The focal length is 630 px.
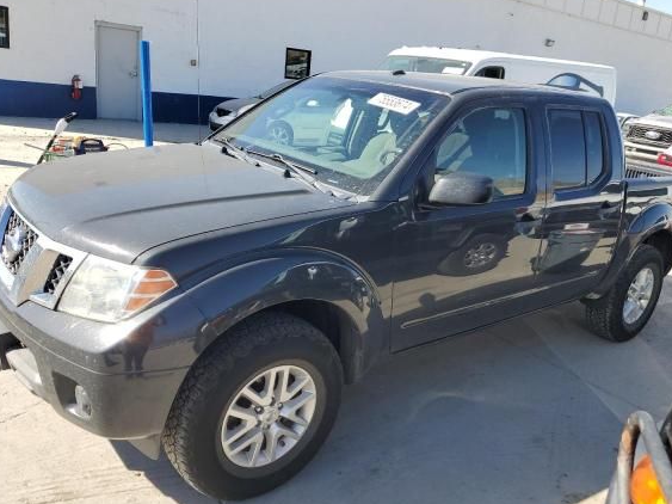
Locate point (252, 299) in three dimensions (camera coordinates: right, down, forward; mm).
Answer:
(-326, 184, 2474)

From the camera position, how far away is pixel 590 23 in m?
22.0

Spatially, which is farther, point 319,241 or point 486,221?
point 486,221

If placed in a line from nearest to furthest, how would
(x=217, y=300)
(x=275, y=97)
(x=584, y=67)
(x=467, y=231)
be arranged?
(x=217, y=300) < (x=467, y=231) < (x=275, y=97) < (x=584, y=67)

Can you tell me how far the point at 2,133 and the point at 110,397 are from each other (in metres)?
10.9

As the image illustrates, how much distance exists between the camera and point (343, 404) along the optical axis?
367 centimetres

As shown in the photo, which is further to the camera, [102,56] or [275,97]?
[102,56]

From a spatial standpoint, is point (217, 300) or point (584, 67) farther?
point (584, 67)

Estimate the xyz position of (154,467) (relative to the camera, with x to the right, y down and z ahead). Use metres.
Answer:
(-0.86, 1.02, 3.00)

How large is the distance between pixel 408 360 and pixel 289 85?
202 cm

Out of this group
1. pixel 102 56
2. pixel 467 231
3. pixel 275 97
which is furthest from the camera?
pixel 102 56

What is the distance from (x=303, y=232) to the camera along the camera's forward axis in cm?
267

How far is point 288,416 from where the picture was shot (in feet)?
9.20

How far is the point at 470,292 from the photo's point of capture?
3423mm

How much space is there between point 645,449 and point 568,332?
3241 millimetres

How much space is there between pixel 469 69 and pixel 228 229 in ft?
24.5

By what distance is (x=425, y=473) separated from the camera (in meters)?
3.12

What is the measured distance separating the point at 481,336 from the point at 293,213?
2536 millimetres

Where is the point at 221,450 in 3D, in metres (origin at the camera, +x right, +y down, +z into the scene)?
(-0.47, 0.82, 2.62)

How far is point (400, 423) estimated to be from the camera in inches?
139

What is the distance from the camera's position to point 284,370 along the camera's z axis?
271 centimetres

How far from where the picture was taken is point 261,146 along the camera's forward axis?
141 inches

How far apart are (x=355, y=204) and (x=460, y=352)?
6.50 feet
